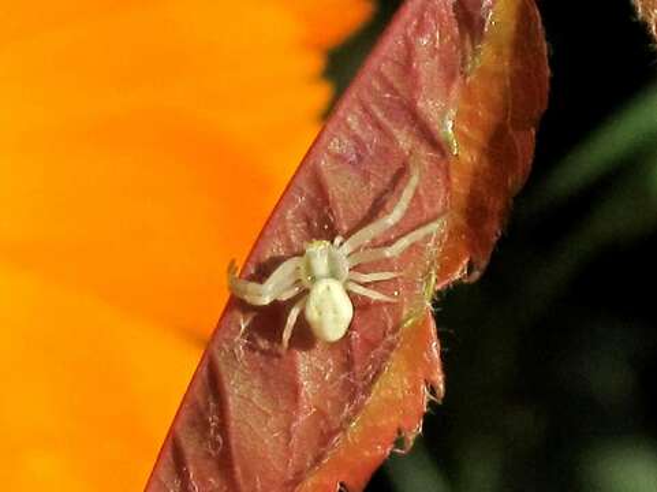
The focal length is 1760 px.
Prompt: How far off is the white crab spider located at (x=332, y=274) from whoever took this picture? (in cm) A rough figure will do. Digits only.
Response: 11

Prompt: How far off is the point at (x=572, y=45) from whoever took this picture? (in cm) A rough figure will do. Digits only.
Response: 11

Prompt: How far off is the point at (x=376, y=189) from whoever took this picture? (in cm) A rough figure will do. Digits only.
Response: 10

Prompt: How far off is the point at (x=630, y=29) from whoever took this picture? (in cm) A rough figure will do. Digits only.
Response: 11

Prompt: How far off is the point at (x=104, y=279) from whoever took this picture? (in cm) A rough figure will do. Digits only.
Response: 14

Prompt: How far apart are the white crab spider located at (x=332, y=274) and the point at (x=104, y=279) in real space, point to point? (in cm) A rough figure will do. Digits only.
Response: 3

